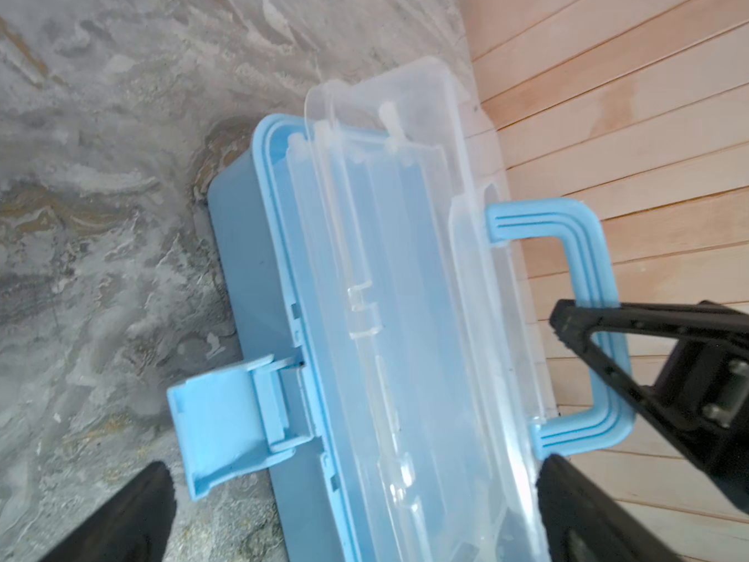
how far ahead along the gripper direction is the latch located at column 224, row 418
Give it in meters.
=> 0.057 m or so.
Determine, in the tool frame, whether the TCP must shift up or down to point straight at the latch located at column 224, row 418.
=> It's down in the gripper's frame.
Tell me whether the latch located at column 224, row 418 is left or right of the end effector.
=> I'd say left.
